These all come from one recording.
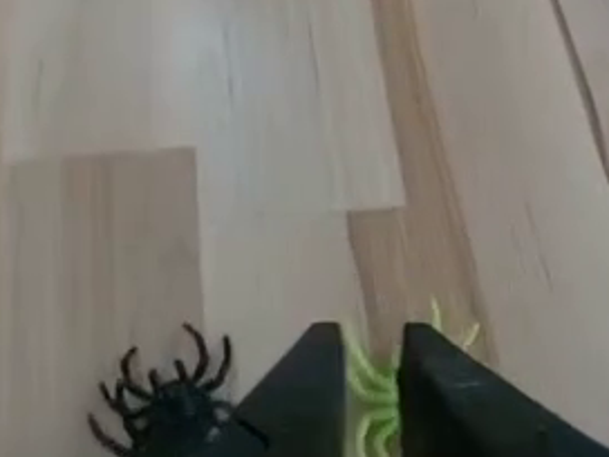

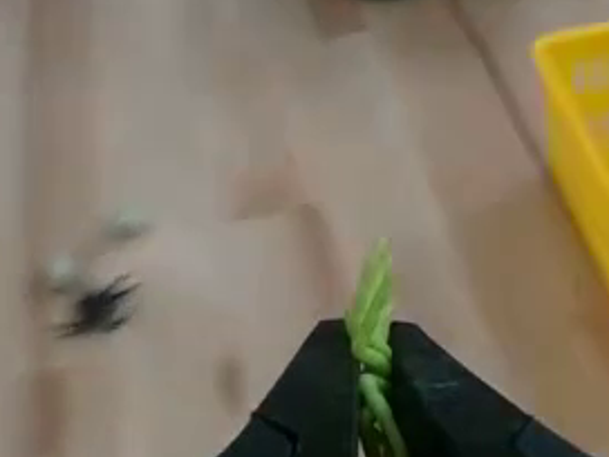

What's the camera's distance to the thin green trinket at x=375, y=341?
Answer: 3.9 inches
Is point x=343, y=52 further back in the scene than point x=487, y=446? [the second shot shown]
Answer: Yes
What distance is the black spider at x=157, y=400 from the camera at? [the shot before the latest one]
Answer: 5.3 inches
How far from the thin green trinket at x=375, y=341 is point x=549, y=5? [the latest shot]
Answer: 11.8 inches
